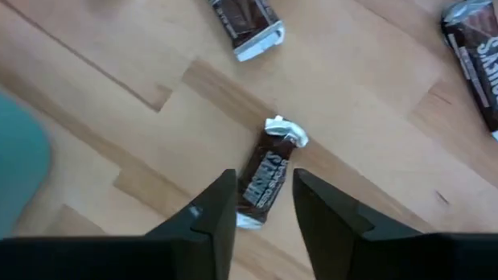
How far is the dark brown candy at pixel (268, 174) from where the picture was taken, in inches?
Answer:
6.1 inches or so.
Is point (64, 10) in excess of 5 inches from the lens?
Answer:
Yes
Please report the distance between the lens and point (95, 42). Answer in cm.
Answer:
Maybe 16.0 centimeters.
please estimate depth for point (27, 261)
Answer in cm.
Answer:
The camera is 3.4 centimeters from point (27, 261).
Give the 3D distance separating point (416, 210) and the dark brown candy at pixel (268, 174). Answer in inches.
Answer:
The distance is about 4.0 inches.
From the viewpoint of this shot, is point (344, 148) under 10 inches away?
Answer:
Yes
